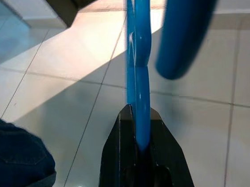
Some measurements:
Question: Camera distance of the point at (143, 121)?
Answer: 0.070 metres

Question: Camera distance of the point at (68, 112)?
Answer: 0.887 metres

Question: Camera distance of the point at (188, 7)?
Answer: 0.067 metres

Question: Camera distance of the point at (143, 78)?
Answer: 0.074 metres

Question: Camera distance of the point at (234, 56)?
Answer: 0.781 metres

